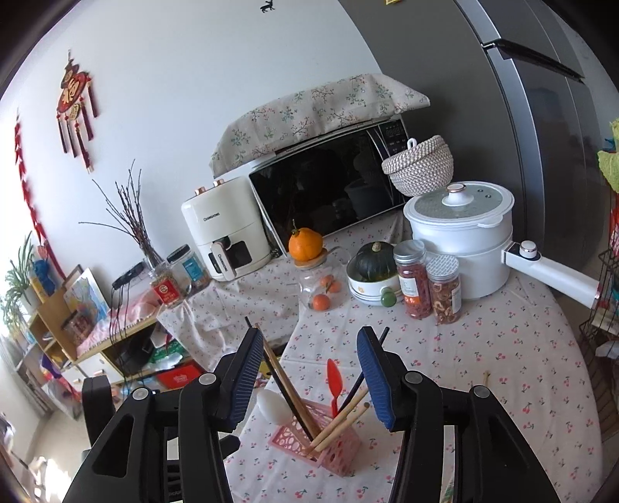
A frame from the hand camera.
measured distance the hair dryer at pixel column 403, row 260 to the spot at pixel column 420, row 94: Hair dryer not found.
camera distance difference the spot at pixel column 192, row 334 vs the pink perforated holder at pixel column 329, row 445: 54.8 cm.
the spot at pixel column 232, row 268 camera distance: 64.9 cm.
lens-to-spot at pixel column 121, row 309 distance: 80.6 cm.
